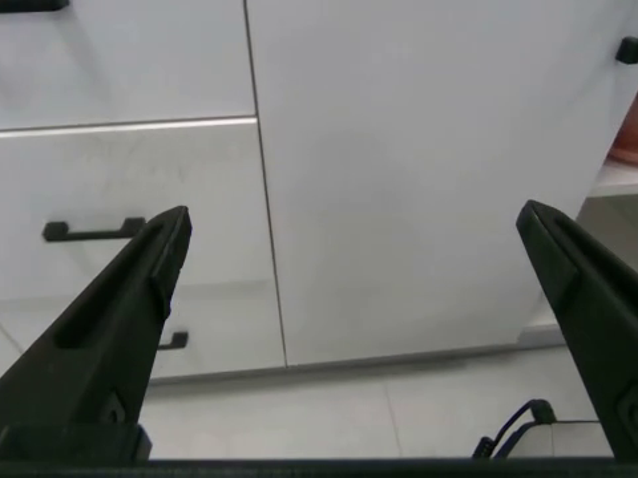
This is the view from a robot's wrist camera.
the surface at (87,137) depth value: 41.3cm
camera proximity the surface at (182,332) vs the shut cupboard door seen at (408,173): the shut cupboard door seen at (408,173)
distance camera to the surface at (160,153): 42.8cm
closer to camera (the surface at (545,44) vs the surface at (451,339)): the surface at (545,44)
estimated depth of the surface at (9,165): 42.9cm
